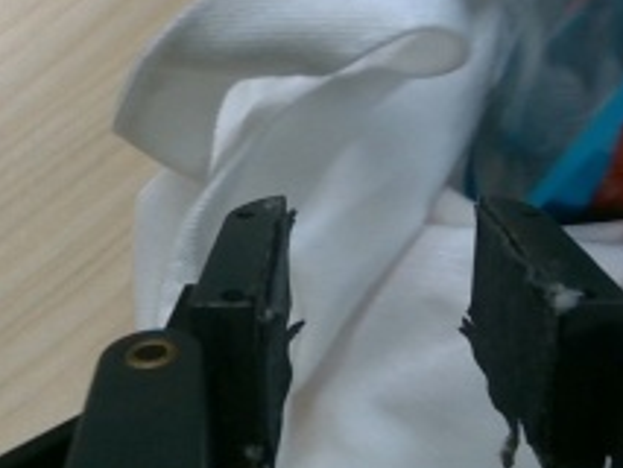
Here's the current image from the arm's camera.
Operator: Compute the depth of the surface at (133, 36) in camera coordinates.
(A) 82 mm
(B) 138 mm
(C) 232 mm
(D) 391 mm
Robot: (C)
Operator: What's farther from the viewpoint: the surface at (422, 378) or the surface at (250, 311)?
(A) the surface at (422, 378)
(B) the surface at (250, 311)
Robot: (A)
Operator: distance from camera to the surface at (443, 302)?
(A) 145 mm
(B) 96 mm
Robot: (A)
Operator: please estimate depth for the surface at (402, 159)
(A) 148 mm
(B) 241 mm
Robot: (A)
